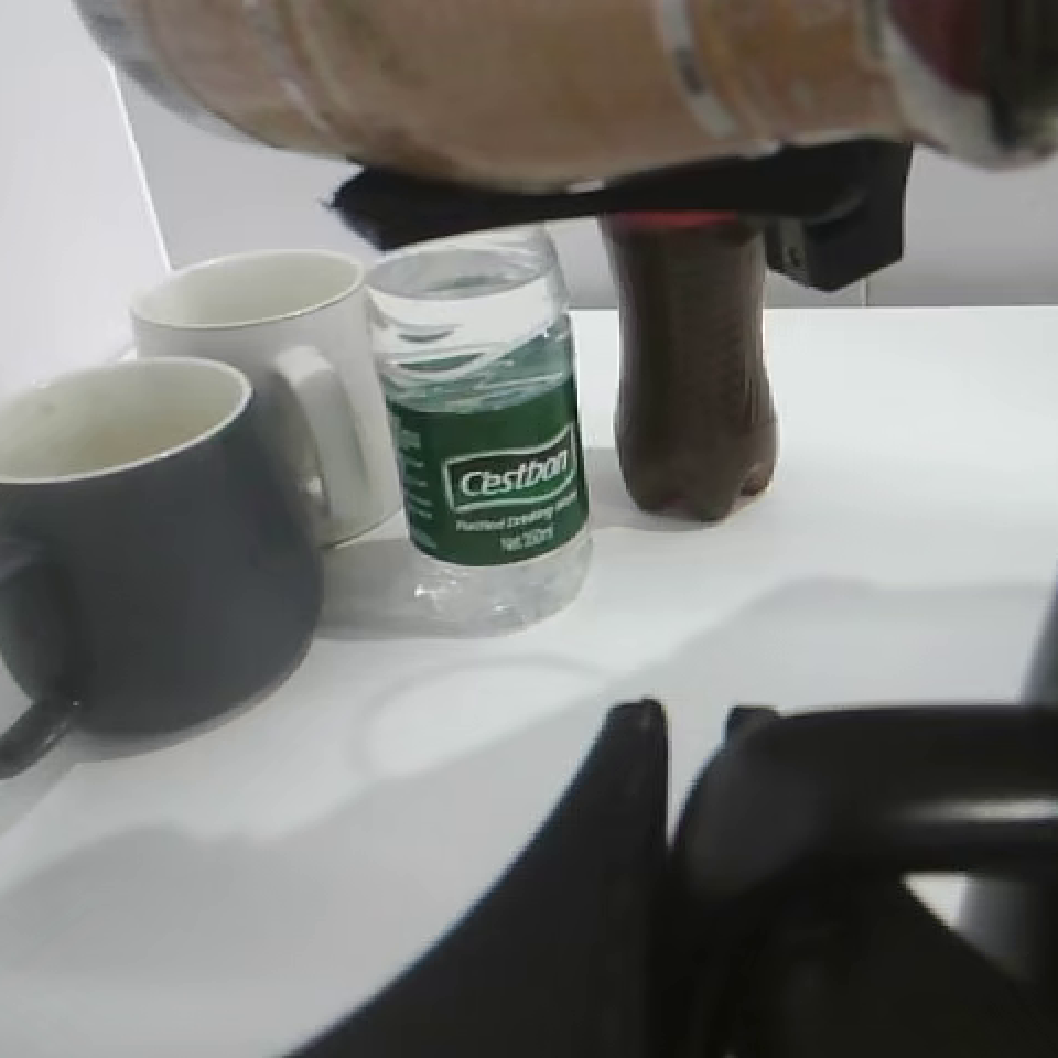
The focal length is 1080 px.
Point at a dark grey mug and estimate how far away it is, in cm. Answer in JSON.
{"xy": [126, 552], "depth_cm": 27.9}
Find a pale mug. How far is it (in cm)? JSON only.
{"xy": [247, 353], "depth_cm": 35.0}
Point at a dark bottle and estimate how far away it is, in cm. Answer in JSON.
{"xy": [691, 375], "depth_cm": 37.0}
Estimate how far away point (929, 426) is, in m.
0.455
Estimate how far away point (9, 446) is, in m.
0.306
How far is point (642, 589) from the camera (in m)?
0.362
